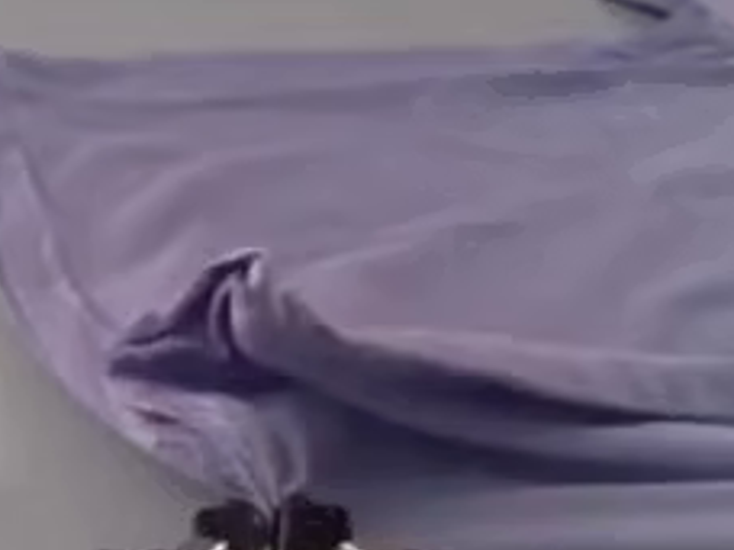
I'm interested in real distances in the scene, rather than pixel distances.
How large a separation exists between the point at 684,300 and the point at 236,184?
0.491 feet

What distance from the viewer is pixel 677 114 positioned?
18.46 inches

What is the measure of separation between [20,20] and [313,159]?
6.48 inches

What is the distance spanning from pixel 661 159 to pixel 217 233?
19.1cm

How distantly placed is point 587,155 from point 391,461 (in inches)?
7.81

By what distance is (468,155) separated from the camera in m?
0.41

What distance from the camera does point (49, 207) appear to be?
12.77 inches

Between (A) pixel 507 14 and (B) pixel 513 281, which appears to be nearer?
(B) pixel 513 281

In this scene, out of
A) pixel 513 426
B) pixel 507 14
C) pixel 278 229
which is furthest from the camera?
pixel 507 14

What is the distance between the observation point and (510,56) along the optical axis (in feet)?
1.55

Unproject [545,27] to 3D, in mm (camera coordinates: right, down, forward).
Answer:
(86, -123, 540)

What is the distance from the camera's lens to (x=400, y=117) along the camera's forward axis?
424 millimetres

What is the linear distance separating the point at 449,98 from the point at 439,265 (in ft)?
0.40

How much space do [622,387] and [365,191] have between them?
120 mm

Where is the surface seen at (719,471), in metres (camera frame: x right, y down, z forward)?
(0.091, 0.052, 0.296)

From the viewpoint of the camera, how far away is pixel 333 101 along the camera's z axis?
422 millimetres

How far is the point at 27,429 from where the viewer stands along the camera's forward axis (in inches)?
10.88

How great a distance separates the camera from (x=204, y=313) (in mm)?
262

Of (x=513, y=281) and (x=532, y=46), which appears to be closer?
(x=513, y=281)

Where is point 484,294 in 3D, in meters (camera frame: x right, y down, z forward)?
(0.035, 0.006, 0.336)

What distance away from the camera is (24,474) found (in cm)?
26.4

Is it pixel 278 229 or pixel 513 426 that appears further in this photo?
pixel 278 229

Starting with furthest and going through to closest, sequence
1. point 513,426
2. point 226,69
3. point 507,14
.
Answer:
point 507,14
point 226,69
point 513,426
